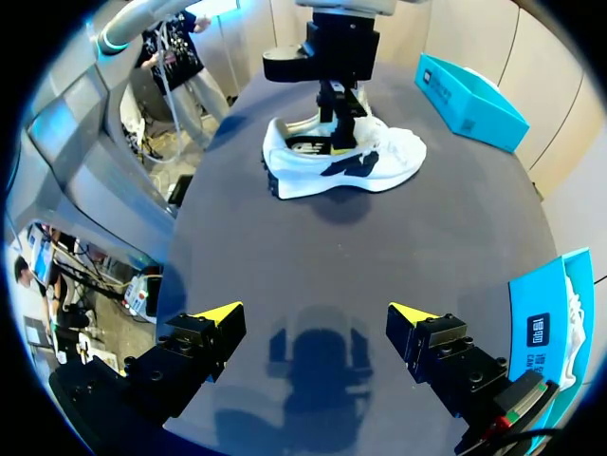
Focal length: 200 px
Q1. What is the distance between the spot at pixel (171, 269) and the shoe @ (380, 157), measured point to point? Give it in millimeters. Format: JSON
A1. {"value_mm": 401}

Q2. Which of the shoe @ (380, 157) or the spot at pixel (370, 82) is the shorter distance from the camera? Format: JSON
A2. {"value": "shoe @ (380, 157)"}

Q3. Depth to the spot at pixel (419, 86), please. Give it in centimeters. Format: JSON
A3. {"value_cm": 52.0}

